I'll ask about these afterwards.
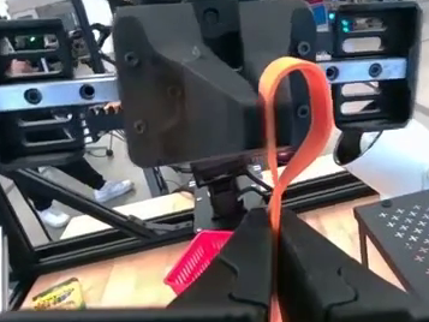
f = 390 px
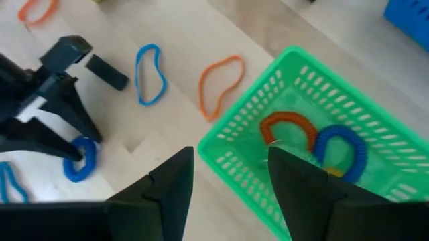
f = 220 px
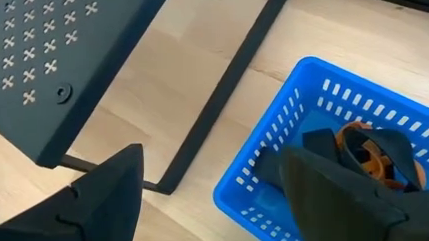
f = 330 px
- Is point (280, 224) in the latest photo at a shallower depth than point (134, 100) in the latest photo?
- yes
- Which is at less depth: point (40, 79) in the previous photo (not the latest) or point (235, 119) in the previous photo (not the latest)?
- point (235, 119) in the previous photo (not the latest)
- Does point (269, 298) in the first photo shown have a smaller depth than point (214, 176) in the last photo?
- yes
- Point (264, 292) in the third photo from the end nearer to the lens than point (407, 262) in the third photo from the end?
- yes
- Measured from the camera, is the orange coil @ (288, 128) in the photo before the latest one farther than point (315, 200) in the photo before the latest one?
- yes
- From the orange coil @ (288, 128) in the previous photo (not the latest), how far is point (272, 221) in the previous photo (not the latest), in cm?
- 8.8 cm
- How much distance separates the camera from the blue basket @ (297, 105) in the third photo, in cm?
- 23.7 cm
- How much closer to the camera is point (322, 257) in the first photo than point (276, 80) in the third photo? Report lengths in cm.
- 20.0 cm
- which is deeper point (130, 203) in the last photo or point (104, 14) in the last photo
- point (104, 14) in the last photo
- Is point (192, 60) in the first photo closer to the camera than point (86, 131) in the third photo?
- yes
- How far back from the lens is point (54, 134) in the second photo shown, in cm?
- 25.3 cm
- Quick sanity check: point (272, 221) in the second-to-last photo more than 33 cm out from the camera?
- no
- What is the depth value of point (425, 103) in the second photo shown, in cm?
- 18.4 cm
